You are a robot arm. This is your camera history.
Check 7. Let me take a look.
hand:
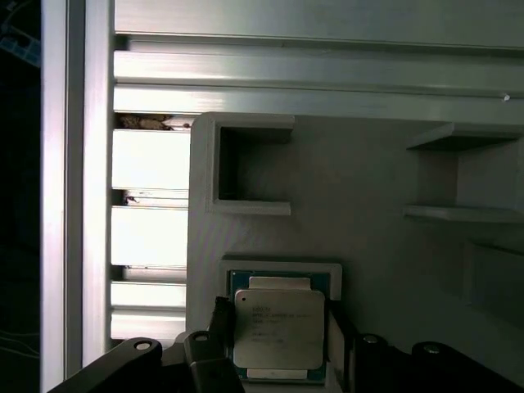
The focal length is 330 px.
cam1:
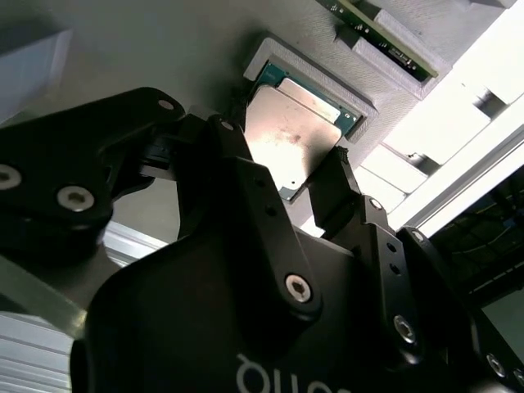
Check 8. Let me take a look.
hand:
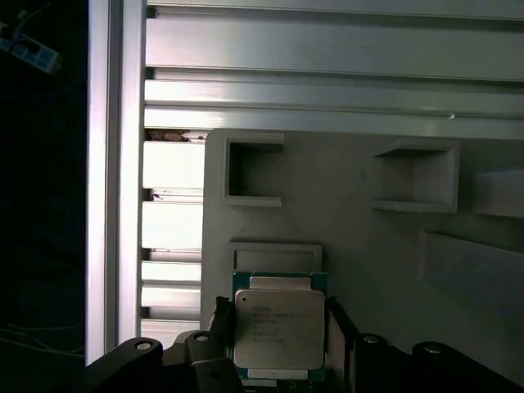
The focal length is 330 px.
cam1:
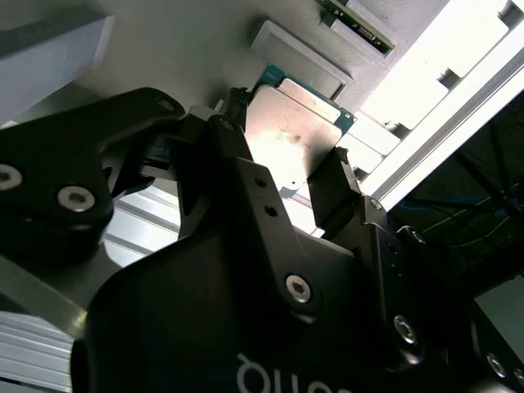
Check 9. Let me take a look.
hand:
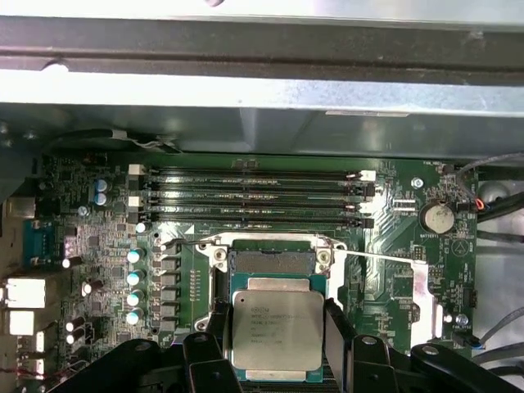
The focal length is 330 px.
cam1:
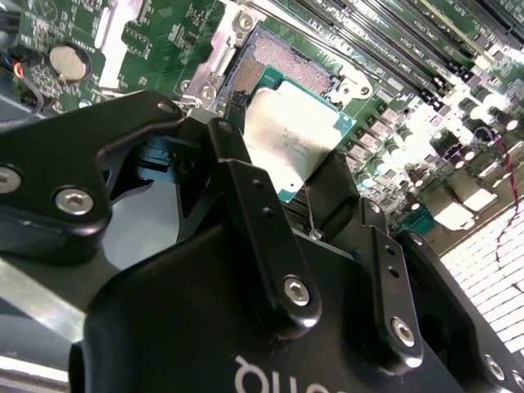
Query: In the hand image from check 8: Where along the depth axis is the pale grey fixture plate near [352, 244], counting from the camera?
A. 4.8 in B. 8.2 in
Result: B
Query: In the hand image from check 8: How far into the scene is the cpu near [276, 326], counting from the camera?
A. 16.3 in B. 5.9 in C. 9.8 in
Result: B
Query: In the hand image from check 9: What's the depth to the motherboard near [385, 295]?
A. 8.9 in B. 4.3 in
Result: A
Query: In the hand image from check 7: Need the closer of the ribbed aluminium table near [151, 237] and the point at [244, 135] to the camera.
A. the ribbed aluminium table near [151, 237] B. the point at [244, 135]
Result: B
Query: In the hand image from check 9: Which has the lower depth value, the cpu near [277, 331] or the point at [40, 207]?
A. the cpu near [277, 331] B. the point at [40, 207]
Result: A
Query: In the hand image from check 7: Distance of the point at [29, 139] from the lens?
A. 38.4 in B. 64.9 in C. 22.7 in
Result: A
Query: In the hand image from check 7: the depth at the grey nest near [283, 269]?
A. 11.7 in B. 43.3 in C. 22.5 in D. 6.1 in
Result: D
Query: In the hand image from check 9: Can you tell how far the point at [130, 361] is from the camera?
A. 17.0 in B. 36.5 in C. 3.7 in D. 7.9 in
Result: C
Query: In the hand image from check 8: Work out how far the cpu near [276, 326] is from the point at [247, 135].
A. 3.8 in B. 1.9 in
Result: A
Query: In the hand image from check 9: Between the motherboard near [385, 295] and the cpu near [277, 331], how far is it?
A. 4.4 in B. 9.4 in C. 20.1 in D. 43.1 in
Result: A
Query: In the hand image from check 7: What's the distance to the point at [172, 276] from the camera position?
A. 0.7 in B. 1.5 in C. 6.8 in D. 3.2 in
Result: C
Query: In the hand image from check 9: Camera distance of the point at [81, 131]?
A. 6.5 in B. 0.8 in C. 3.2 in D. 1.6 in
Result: A
